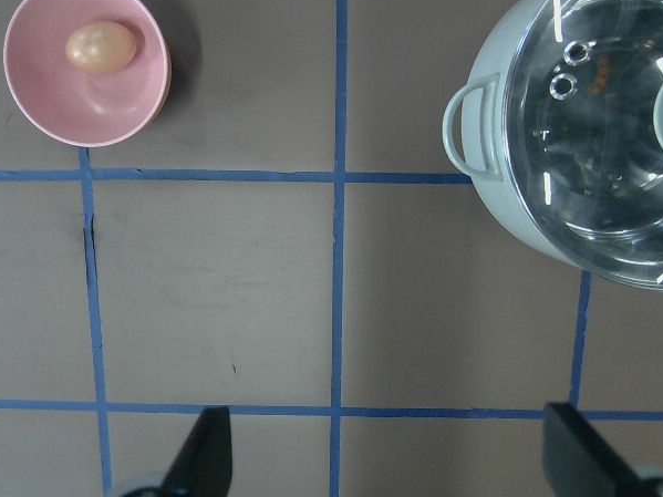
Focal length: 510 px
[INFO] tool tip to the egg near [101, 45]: 41.3 cm
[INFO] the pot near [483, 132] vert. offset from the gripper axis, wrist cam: Up 10.7 cm
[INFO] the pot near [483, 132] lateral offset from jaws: Right 8.7 cm
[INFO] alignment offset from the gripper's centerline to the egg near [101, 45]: Left 21.9 cm, then up 18.7 cm
